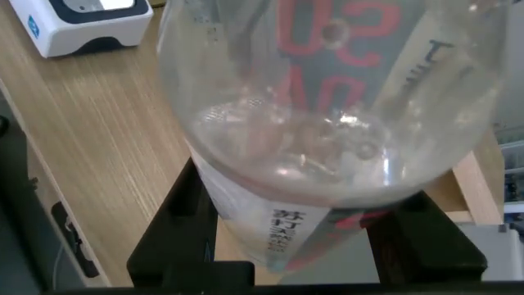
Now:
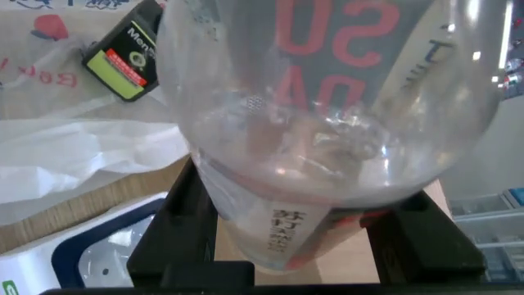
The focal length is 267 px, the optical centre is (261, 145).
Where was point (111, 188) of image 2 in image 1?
out of view
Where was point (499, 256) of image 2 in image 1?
out of view
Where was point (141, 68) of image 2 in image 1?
out of view
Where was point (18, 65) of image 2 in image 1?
out of view
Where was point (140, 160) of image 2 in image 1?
out of view
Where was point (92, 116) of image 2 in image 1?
out of view
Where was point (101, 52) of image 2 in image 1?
out of view
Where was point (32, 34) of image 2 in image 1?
out of view
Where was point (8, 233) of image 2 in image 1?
out of view
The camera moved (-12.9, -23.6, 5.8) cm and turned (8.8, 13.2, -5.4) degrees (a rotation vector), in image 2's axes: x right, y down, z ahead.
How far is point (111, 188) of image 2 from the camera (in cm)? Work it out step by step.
Match in image 1: out of view, so can't triangulate
Depth by eye ≈ 25.0 cm
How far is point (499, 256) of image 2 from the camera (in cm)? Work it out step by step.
Match in image 1: out of view, so can't triangulate
Depth by eye ≈ 233.5 cm
